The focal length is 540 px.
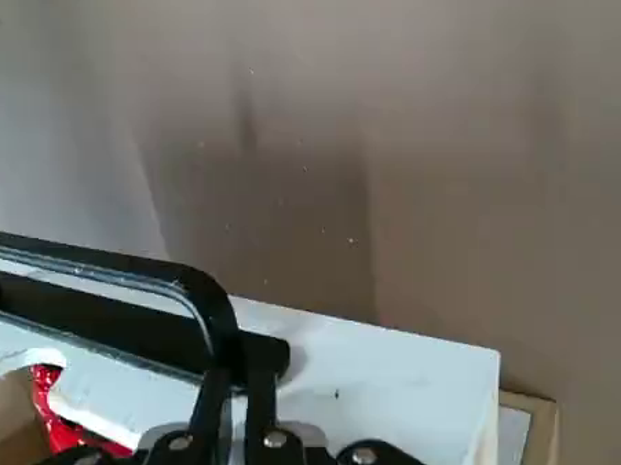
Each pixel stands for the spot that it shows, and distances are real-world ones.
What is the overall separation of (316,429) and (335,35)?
0.661 ft

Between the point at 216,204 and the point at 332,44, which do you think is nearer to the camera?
the point at 332,44

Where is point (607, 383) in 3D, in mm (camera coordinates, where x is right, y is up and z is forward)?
(155, -78, 293)

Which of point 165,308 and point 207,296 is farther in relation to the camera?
point 165,308

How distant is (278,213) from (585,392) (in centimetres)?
20.1

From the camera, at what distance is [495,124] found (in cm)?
25.7

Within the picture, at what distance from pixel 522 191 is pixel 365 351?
13.1 cm

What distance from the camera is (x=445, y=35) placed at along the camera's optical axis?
24.8 centimetres

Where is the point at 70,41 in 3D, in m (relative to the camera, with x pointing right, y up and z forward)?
(-0.172, 0.137, 0.364)

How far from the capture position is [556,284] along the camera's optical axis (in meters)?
0.280

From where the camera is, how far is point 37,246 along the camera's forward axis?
0.216 metres

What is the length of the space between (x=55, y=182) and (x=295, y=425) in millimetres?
391

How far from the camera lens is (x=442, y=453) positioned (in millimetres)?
150

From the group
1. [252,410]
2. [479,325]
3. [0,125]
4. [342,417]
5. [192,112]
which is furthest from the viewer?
[0,125]

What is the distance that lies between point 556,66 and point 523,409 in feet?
0.615

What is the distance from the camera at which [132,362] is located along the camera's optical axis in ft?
0.625

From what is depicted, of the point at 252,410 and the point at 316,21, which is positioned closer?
the point at 252,410

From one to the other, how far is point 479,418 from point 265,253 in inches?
8.99

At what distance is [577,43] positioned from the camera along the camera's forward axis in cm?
22.6

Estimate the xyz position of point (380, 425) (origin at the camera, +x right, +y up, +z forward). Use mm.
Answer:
(20, -56, 159)

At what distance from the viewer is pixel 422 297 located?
1.062 ft

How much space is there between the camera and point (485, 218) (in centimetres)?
28.1

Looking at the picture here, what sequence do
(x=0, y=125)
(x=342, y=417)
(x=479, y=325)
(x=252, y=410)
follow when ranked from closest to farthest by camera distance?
(x=252, y=410)
(x=342, y=417)
(x=479, y=325)
(x=0, y=125)
